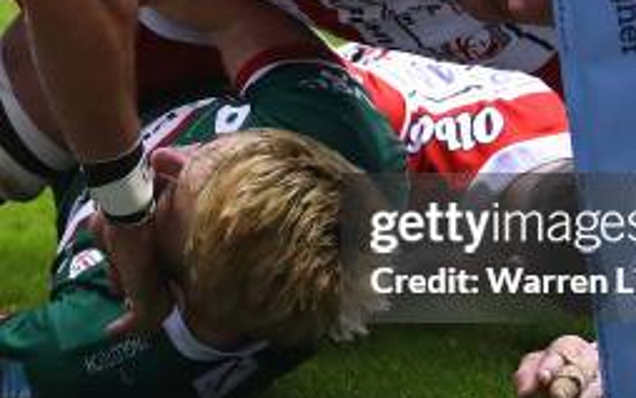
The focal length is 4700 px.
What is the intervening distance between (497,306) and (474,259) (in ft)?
1.92

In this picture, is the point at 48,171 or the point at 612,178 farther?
the point at 48,171

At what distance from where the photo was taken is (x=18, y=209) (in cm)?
1136

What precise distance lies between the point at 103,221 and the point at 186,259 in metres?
0.18

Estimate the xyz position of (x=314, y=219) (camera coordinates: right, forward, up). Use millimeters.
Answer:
(-6, 7063, -30)

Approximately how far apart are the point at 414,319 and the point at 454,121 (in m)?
0.91

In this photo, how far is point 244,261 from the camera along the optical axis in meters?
7.07

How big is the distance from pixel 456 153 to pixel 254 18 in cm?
93

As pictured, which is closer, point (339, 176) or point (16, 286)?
point (339, 176)

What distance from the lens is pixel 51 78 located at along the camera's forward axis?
23.3 feet

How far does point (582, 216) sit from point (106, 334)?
4.88 ft

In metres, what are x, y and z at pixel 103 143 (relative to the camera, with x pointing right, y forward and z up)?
(-0.33, 7.15, 0.08)

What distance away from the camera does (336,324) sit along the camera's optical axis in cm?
729

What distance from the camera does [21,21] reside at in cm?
901

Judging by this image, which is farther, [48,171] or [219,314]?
[48,171]

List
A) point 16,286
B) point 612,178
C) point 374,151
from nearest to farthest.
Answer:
point 612,178, point 374,151, point 16,286

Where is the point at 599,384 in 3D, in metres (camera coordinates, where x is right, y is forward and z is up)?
(0.43, 7.20, -0.28)

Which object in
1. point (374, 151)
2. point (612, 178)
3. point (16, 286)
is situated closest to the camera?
point (612, 178)

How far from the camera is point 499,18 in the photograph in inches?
295

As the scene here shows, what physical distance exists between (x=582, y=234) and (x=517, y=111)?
2740mm

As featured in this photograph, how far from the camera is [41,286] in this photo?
10089 millimetres

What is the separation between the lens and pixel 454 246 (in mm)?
7668

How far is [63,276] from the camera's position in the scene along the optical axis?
8317 mm
